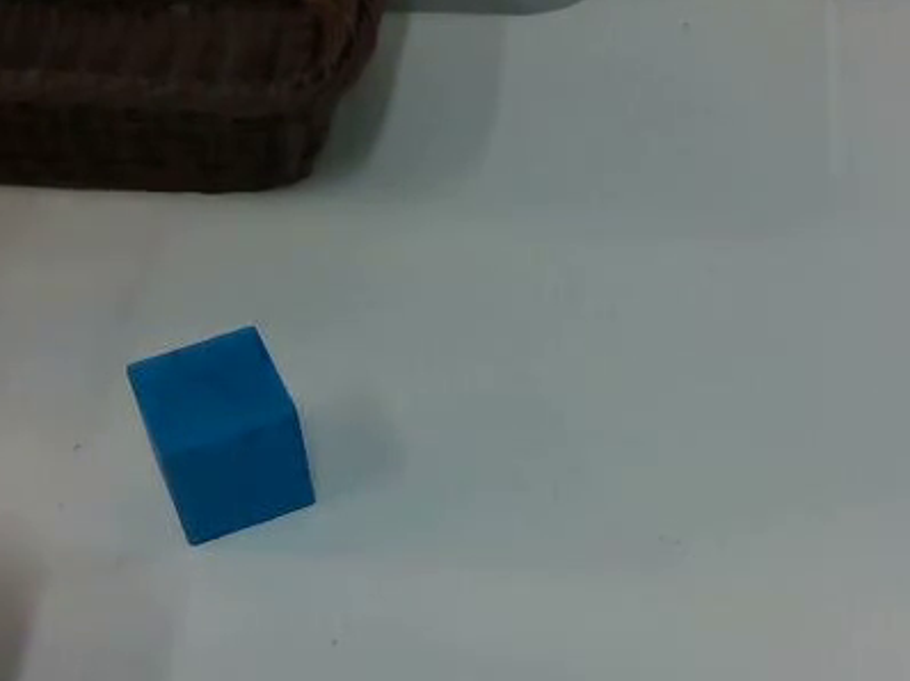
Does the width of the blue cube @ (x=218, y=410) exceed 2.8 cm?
Yes
